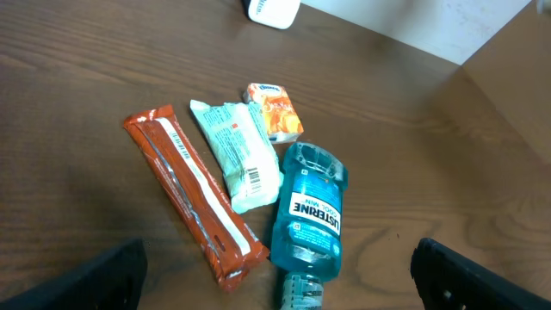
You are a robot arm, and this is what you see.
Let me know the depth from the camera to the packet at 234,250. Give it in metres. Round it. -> 0.23
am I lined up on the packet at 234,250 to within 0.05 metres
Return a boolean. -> False
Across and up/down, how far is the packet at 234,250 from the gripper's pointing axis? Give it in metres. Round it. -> 0.03 to the left, then 0.10 down
